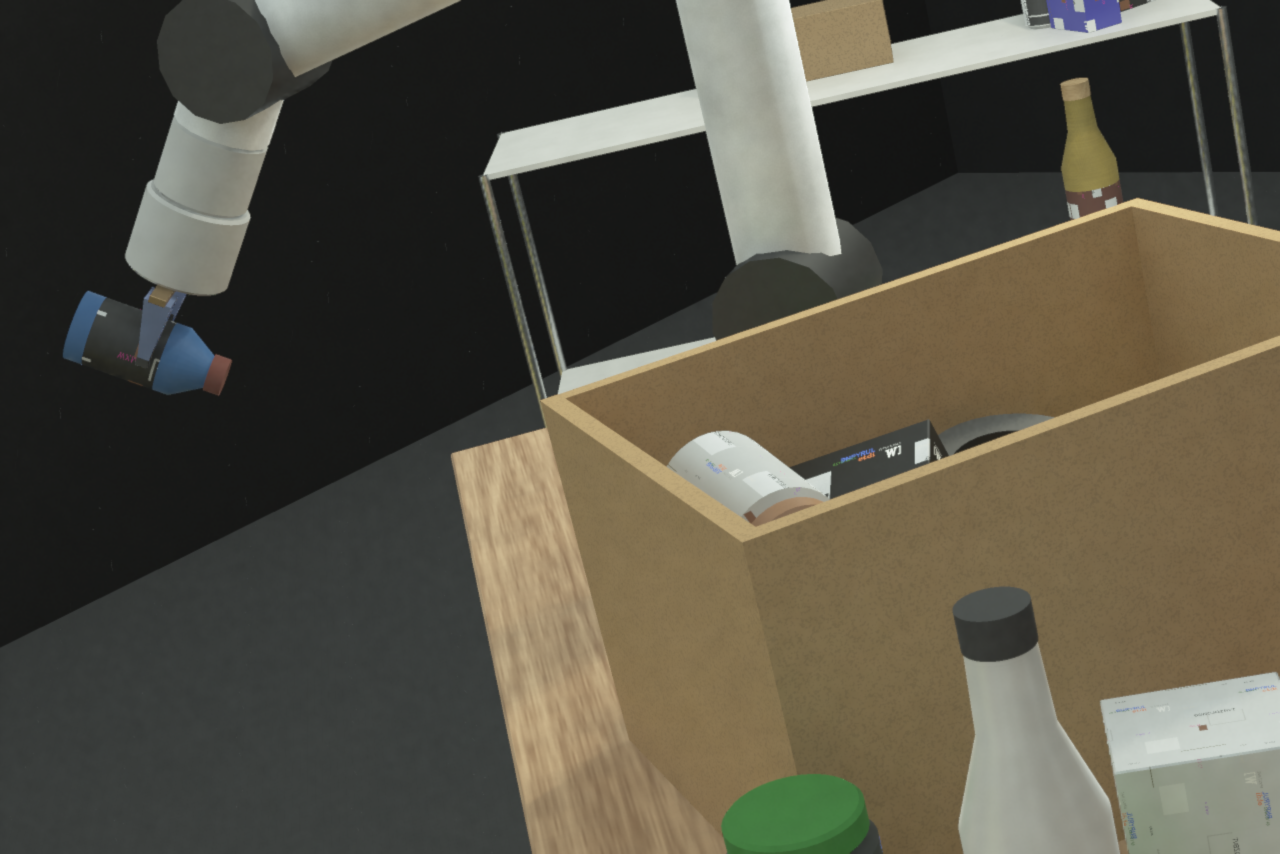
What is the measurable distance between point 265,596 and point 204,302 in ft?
2.08

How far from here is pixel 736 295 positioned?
4.908 ft

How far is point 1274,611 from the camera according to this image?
1097mm

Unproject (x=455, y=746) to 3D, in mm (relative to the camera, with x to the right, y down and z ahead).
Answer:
(-263, 456, 3155)

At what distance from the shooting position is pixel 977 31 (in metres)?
2.47

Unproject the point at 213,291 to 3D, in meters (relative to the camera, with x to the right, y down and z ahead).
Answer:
(-0.328, -0.104, 1.698)

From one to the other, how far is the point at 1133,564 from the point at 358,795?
2.16m

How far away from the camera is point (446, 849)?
287.0cm

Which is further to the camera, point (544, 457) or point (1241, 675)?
point (544, 457)

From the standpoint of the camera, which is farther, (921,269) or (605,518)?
(921,269)

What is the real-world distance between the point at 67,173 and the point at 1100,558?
323.9 centimetres

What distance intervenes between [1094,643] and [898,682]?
10.5 cm

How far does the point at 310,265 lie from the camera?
435.9 centimetres

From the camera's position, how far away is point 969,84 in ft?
18.06

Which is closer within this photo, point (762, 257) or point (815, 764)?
point (815, 764)

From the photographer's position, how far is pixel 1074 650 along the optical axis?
1061 millimetres

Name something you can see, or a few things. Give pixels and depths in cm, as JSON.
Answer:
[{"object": "bottle", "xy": [117, 346], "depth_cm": 171.1}]

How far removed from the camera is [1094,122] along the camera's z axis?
242.1cm
